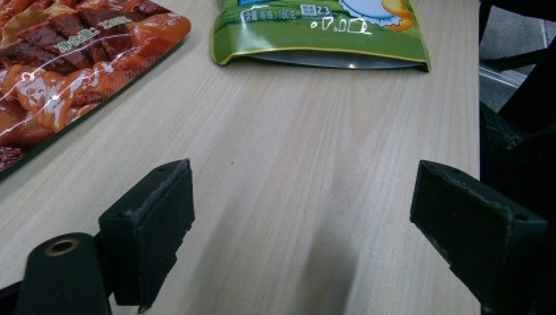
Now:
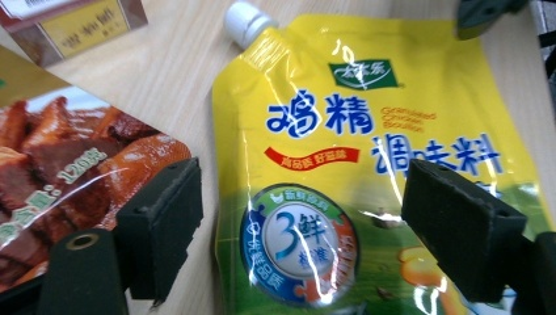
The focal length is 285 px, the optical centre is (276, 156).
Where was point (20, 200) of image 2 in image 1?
[73, 32]
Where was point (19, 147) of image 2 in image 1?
[73, 7]
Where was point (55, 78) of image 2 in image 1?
out of view
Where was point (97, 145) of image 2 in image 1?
[126, 15]
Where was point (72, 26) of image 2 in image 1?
out of view
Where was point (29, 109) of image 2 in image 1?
out of view
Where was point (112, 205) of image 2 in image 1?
[133, 46]
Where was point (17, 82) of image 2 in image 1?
out of view
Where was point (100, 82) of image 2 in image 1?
out of view
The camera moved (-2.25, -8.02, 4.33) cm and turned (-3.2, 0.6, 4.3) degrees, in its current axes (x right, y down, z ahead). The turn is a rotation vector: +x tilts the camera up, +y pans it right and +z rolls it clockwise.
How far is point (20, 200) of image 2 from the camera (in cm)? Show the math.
In image 1: (73, 32)
Lens distortion: small
Without the rotation = (73, 32) rotated by (3.2, -0.6, -4.3) degrees = (54, 28)
Parallax in y = 28 - 200 = -172 px
Pixels from centre = 28 - 156 = -128 px
Depth = (focal length * move down - pixels from centre * move ahead) / parallax = (285 * (-8.02) - (-128) * 4.33) / (-172) = (-2285.7 - (-554.24)) / (-172) = -1731.46 / (-172) = 10.1 cm
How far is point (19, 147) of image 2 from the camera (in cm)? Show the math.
In image 1: (73, 7)
Lens distortion: small
Without the rotation = (73, 7) rotated by (3.2, -0.6, -4.3) degrees = (51, 1)
Parallax in y = 1 - 147 = -146 px
Pixels from centre = 1 - 156 = -155 px
Depth = (focal length * move down - pixels from centre * move ahead) / parallax = (285 * (-8.02) - (-155) * 4.33) / (-146) = (-2285.7 - (-671.15)) / (-146) = -1614.55 / (-146) = 11.1 cm
